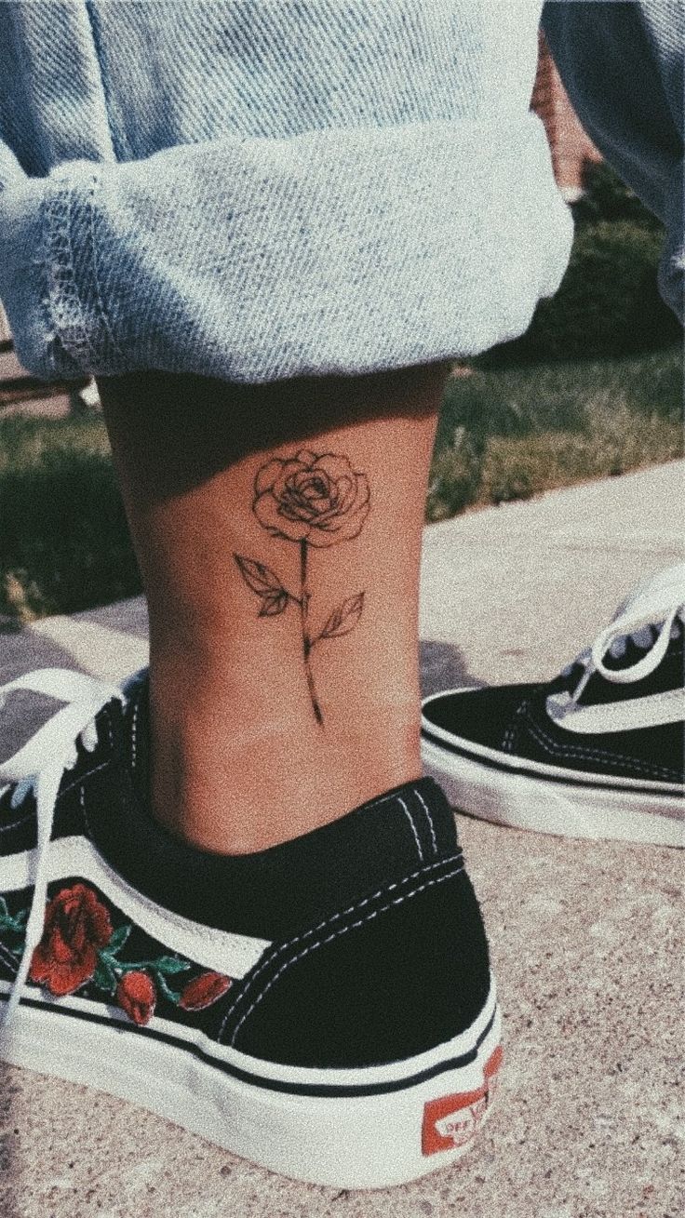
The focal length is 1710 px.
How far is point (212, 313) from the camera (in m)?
0.407
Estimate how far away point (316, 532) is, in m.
0.450
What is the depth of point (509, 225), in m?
0.425
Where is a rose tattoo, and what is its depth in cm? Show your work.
Pixel: (306, 521)
Edges: (308, 450), (315, 718)
Span in the image = √((315 - 308)² + (718 - 450)²) = 268 px
True span ≈ 7.0 cm
Depth = focal length · true span / span in the image = 1710 · 7.0 / 268 = 44.7 cm
